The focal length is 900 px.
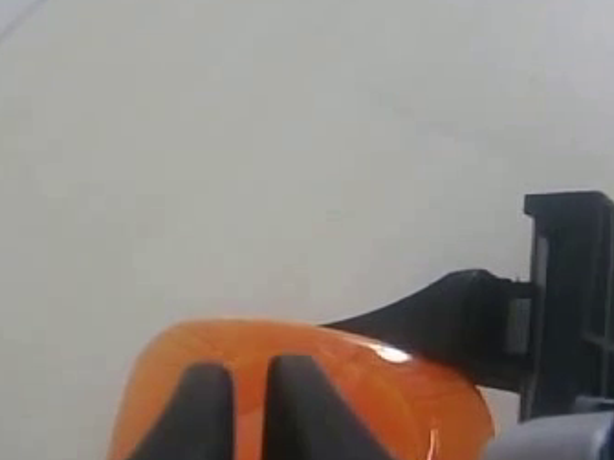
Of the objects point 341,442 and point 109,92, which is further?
point 109,92

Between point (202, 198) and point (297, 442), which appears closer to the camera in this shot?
point (297, 442)

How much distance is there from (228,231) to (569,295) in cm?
26.7

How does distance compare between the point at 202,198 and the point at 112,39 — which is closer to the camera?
the point at 202,198

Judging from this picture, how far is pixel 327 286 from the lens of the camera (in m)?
0.44

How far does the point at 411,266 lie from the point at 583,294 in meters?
0.24

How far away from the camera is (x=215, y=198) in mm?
465

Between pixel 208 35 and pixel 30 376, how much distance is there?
223 millimetres

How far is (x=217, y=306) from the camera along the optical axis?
435 millimetres

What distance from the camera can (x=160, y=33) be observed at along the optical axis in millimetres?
519

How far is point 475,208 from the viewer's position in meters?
0.47

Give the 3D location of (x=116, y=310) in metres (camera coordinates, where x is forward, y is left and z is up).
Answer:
(0.430, 0.092, -0.039)

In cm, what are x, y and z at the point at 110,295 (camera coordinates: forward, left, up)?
(43.4, 9.5, -3.2)

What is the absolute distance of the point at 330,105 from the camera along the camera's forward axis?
49.9cm

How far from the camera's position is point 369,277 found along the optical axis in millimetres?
448

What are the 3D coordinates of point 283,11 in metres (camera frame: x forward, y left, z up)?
(0.532, 0.014, 0.129)

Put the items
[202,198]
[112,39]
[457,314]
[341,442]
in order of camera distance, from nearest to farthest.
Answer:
[341,442] < [457,314] < [202,198] < [112,39]

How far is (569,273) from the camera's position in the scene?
212 millimetres

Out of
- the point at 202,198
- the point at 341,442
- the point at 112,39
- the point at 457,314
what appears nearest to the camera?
the point at 341,442

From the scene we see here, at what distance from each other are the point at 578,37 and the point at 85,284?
0.31 meters

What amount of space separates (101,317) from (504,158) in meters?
0.23

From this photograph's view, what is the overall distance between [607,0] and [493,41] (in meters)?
0.08

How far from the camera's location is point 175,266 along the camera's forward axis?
0.44 metres
